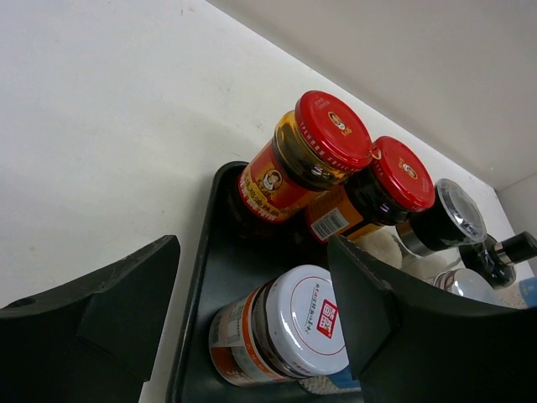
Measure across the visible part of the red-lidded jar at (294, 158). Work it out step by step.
Actual size ~ 12.4 cm
Edge pixels: (230, 204), (356, 115)
Apparent size = sqrt((356 - 230)**2 + (204 - 115)**2) = 154 px
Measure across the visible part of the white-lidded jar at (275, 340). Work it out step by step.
Actual size ~ 5.5 cm
Edge pixels: (264, 285), (284, 380)
Apparent size = sqrt((284 - 264)**2 + (380 - 285)**2) = 97 px
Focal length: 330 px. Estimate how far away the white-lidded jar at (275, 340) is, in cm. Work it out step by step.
Depth = focal length * actual size / apparent size = 330 * 5.5 / 97 = 18.7 cm
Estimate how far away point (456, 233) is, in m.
0.27
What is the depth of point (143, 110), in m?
0.32
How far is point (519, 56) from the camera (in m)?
0.55
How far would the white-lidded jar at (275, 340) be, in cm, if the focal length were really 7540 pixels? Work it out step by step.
Depth = focal length * actual size / apparent size = 7540 * 5.5 / 97 = 427.5 cm
